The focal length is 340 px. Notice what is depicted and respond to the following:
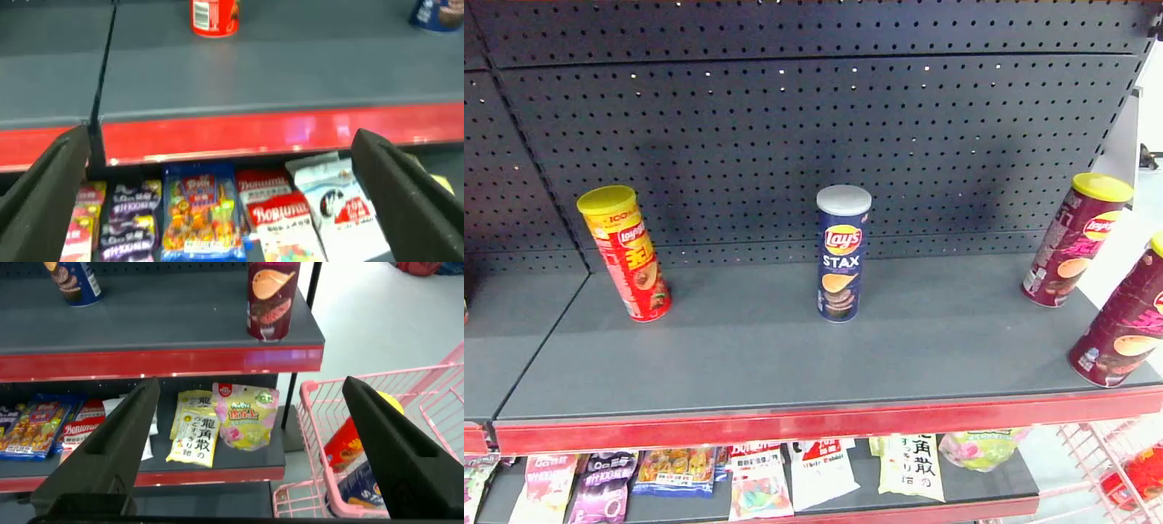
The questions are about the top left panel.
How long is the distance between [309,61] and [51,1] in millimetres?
420

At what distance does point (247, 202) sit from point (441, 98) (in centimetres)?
44.2

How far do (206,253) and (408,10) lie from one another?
53.2cm

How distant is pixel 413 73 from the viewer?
42.0cm

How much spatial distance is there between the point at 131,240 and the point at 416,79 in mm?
555

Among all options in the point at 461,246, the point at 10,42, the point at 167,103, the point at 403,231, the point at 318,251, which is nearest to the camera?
the point at 461,246

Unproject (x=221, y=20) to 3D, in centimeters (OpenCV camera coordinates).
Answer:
(-1.5, -14.3, 45.5)

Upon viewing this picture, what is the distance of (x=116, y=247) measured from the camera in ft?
2.111

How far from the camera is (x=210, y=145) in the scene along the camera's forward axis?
349 millimetres

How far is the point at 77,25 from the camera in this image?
0.490 metres

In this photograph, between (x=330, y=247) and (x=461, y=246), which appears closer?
(x=461, y=246)

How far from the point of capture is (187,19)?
0.512 metres

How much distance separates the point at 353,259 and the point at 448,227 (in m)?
0.671

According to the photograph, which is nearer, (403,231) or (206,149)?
(403,231)

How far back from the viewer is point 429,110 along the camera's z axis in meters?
0.379

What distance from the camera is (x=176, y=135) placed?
0.341 meters

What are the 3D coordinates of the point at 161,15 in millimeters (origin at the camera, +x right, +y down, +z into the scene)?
(-109, -175, 520)

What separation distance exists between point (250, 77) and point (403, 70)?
0.182m

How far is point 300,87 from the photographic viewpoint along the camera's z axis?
0.385 m

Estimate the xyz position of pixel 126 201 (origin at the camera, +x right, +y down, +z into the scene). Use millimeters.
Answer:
(-233, 156, 724)

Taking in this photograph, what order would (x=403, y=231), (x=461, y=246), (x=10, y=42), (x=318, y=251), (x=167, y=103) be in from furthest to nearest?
(x=318, y=251) > (x=10, y=42) > (x=167, y=103) > (x=403, y=231) > (x=461, y=246)

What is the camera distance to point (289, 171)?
2.647ft

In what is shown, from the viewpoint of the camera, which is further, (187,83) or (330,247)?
(330,247)
